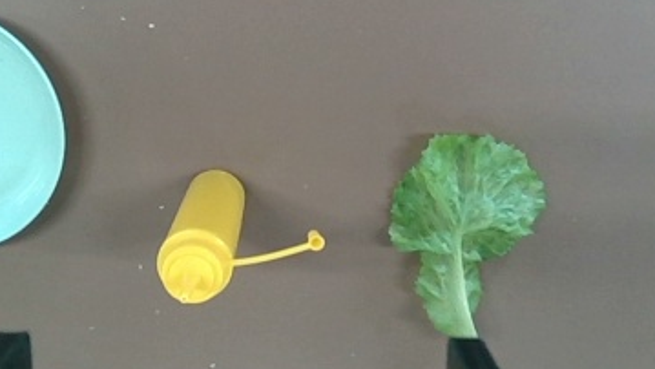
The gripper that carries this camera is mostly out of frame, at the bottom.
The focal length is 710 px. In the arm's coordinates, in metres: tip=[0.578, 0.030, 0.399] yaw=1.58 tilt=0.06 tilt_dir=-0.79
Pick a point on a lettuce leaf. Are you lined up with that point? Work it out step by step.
Lettuce leaf: at (467, 201)
Going straight down, the gripper lands at: (295, 92)
Gap right in the image ≈ 0.136 m
Gap up in the image ≈ -0.086 m
Image right, in the arm's axes = (cos(yaw), sin(yaw)) = (cos(1.58), sin(1.58)) = (-0.009, 1.000)
Image up, in the arm's axes = (-sin(yaw), cos(yaw)) = (-1.000, -0.009)
Move = gap right · image right + gap up · image up = 0.136 · (-0.009, 1.000) + (-0.086) · (-1.000, -0.009) = (0.085, 0.137) m
New position = tip + move = (0.578, 0.030) + (0.085, 0.137) = (0.663, 0.167) m
Distance to move = √(0.085² + 0.137²) = 0.161 m
Lined up (within 0.02 m)? 0.161 ≥ 0.02, so no
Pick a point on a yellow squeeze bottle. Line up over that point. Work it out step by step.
Yellow squeeze bottle: at (197, 256)
Going straight down, the gripper lands at: (295, 92)
Gap right in the image ≈ -0.055 m
Gap up in the image ≈ -0.076 m
Image right, in the arm's axes = (cos(yaw), sin(yaw)) = (cos(1.58), sin(1.58)) = (-0.009, 1.000)
Image up, in the arm's axes = (-sin(yaw), cos(yaw)) = (-1.000, -0.009)
Move = gap right · image right + gap up · image up = -0.055 · (-0.009, 1.000) + (-0.076) · (-1.000, -0.009) = (0.076, -0.054) m
New position = tip + move = (0.578, 0.030) + (0.076, -0.054) = (0.654, -0.024) m
Distance to move = √(0.076² + (-0.054)²) = 0.093 m
Lined up to begin with (within 0.02 m)? 0.093 ≥ 0.02, so no
